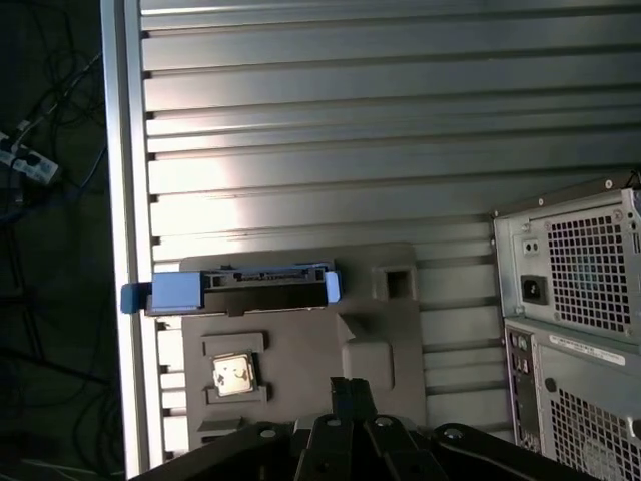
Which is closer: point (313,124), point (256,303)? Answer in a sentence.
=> Weighing point (313,124) against point (256,303) for camera distance, the nearer is point (256,303).
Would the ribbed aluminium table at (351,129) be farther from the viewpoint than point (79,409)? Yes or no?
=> no
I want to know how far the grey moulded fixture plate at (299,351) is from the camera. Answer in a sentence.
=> From the look of it, the grey moulded fixture plate at (299,351) is 36.4 centimeters from the camera.
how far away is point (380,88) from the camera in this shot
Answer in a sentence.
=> The z-distance from the camera to point (380,88) is 38.3 centimeters.
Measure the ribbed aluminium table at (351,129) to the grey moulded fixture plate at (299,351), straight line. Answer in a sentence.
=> From the ribbed aluminium table at (351,129) to the grey moulded fixture plate at (299,351) it is 21.4 centimeters.
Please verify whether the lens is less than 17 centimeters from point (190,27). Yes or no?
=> no
